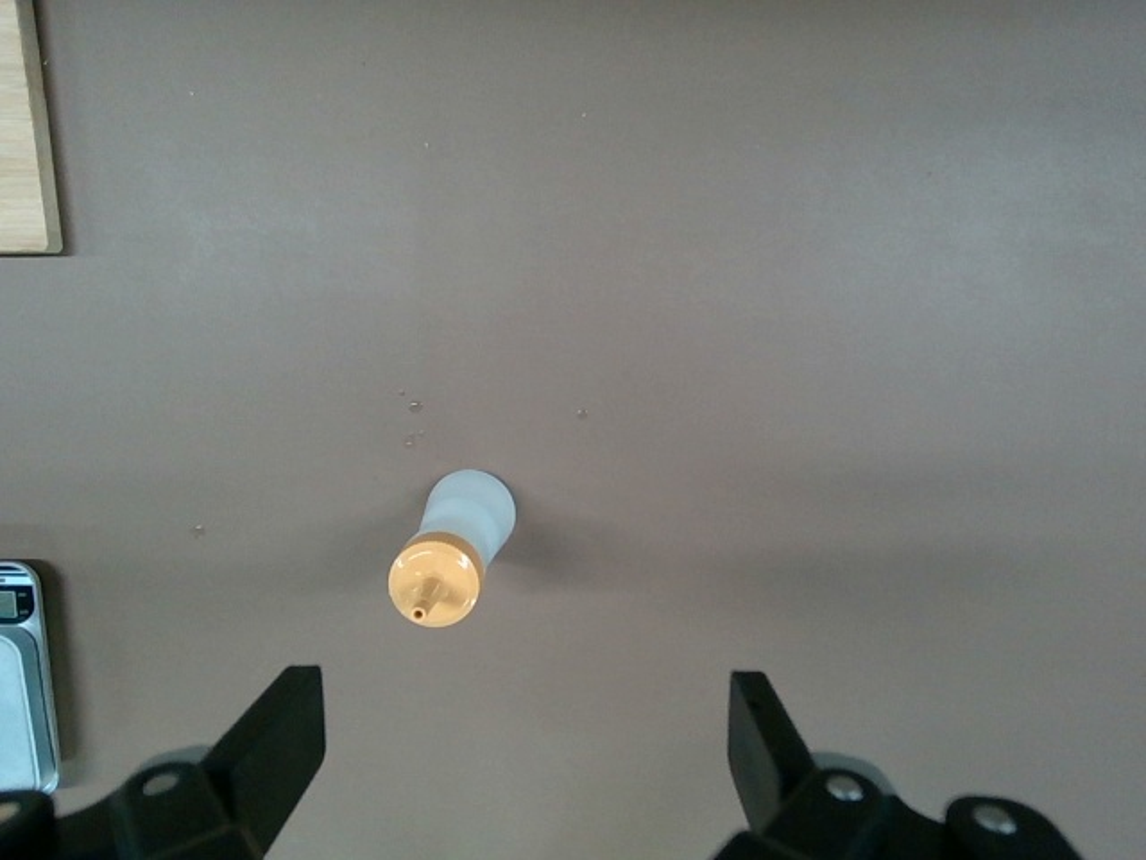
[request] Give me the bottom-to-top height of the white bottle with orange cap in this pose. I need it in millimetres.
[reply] Its top is 176 mm up.
